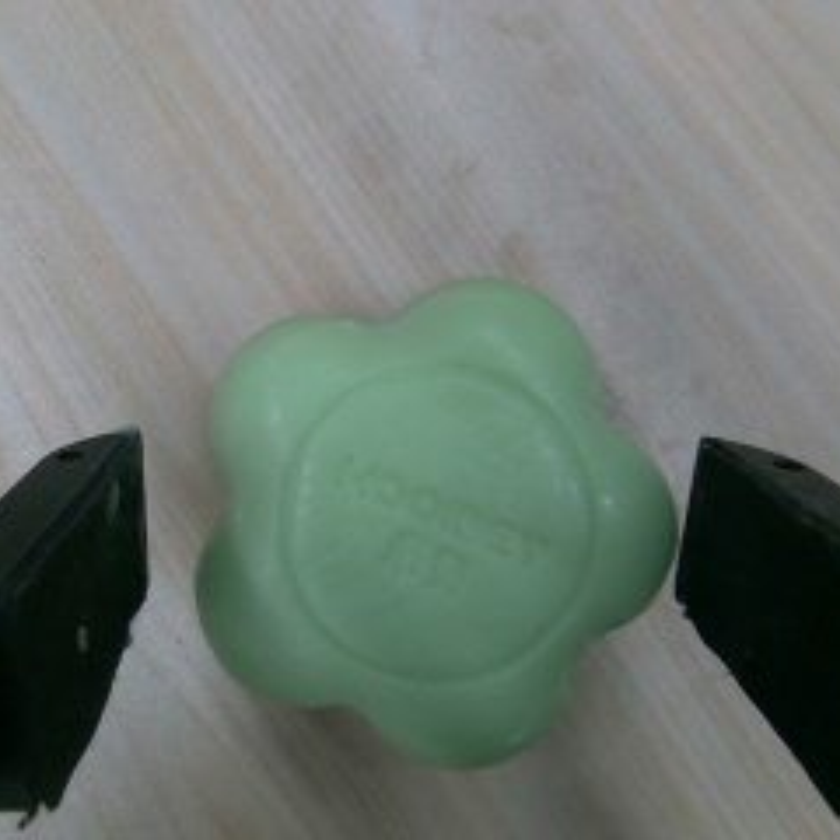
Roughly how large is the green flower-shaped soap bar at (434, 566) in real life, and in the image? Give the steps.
Physical span ≈ 6.1 cm
Endpoints: (416, 754), (463, 281)
Span in the image = √((463 - 416)² + (754 - 281)²) = 475 px
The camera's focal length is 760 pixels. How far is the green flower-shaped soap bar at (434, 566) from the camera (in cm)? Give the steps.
Depth = focal length × physical span / span in the image = 760 × 6.1 / 475 = 9.8 cm
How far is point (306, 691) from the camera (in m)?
0.095
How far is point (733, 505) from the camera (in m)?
0.085
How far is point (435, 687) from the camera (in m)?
0.093
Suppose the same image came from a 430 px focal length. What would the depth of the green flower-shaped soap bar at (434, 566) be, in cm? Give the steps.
Depth = focal length × physical span / span in the image = 430 × 6.1 / 475 = 5.5 cm
